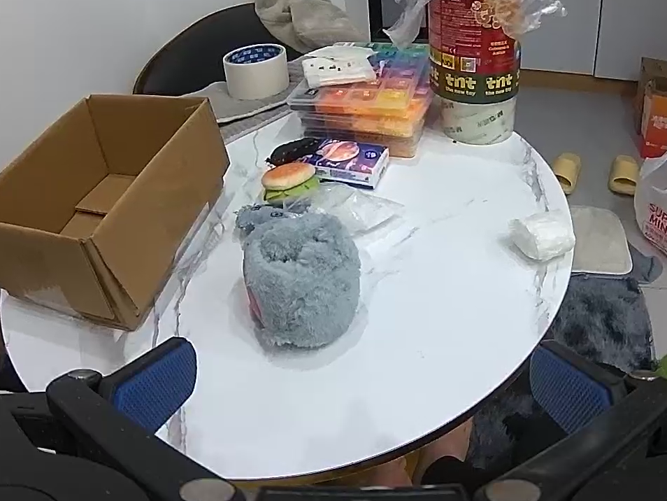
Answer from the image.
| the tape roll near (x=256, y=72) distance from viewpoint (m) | 0.64 |
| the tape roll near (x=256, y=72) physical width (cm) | 8 |
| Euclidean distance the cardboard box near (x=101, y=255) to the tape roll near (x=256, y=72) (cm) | 39 |
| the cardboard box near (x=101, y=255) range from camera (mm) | 318 |
